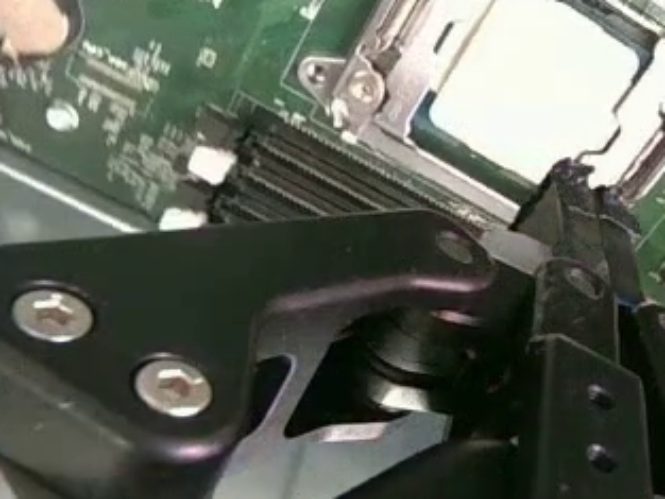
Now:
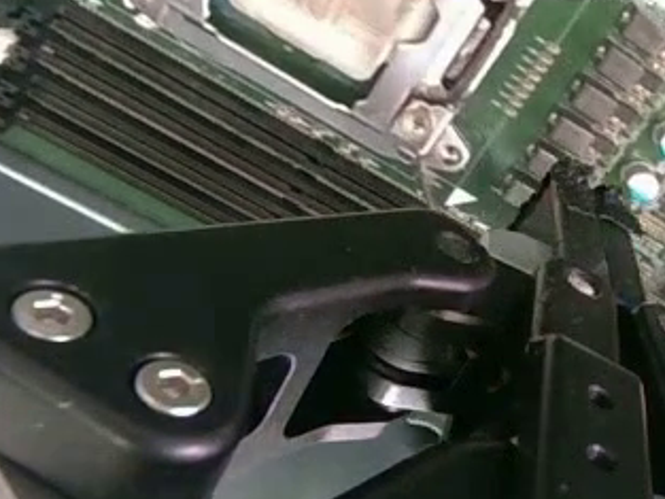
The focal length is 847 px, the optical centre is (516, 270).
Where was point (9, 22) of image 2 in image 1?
[232, 145]
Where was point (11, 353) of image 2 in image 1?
on the gripper
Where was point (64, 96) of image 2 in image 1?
[266, 202]
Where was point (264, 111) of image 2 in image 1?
[446, 210]
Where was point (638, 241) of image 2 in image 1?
out of view
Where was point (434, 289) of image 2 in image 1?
on the gripper
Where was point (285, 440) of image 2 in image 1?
on the gripper
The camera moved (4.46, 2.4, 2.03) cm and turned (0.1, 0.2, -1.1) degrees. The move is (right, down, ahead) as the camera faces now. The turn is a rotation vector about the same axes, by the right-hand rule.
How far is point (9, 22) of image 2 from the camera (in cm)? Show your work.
Same point in image 1: (232, 145)
Lens distortion: too large to triangulate
Depth by eye: about 18.9 cm
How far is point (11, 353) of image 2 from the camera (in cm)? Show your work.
Same point in image 1: it moves with the camera, so can't triangulate
Depth by eye: about 6.5 cm
